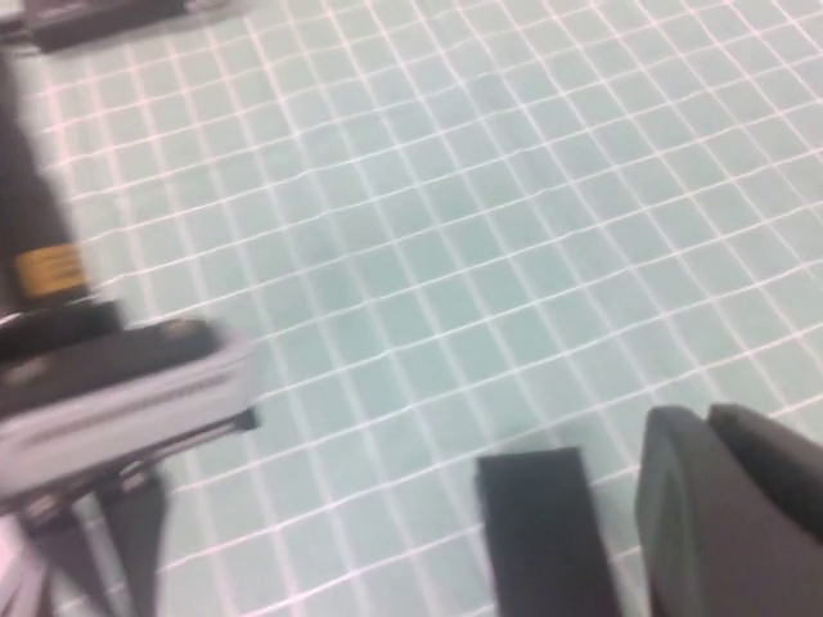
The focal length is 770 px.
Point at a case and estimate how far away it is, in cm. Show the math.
Pixel: (540, 527)
Endpoints: (488, 548), (599, 527)
Span in pixels = √((599 − 488)² + (548 − 527)²) = 113 px
Physical span ≈ 6.8 cm
Distance from the camera = focal length × physical span / span in pixels = 770 × 6.8 / 113 = 46.3 cm
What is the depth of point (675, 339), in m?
0.577
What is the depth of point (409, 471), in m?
0.529
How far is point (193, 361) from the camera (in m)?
0.240
